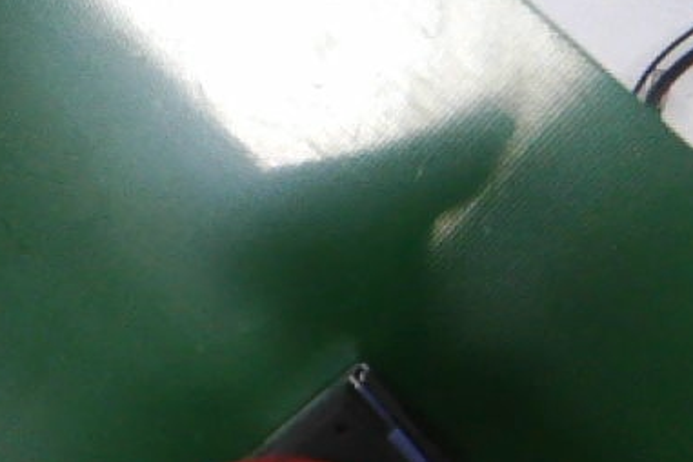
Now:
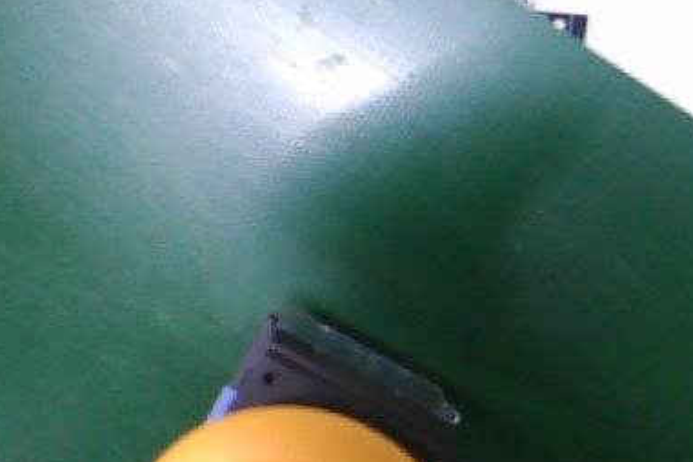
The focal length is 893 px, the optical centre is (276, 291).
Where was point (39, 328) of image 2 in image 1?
[164, 394]
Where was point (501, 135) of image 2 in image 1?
[668, 282]
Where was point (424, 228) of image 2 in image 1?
[576, 358]
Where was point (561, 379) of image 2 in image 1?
out of view
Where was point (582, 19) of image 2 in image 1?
out of view
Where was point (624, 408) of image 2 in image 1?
out of view
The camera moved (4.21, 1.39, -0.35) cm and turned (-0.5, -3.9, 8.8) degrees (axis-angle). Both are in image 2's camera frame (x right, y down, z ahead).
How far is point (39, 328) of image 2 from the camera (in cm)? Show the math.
In image 1: (164, 394)
Lens distortion: small
With the camera's turn undone = (164, 394) rotated by (0.5, 3.9, -8.8) degrees = (241, 397)
Shift in x = 241 - 39 = 202 px
Pixels from centre = 241 - 276 = -35 px
Depth = (focal length · move right - pixels from centre · move ahead) / shift = (893 · 4.21 - (-35) · (-0.35)) / 202 = (3759.53 - 12.25) / 202 = 3747.28 / 202 = 18.6 cm
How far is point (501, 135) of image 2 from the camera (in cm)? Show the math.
In image 1: (668, 282)
Lens distortion: small
With the camera's turn undone = (668, 282) rotated by (0.5, 3.9, -8.8) degrees = (736, 207)
Shift in x = 736 - 501 = 235 px
Pixels from centre = 736 - 276 = 460 px
Depth = (focal length · move right - pixels from centre · move ahead) / shift = (893 · 4.21 - 460 · (-0.35)) / 235 = (3759.53 - (-161)) / 235 = 3920.53 / 235 = 16.7 cm
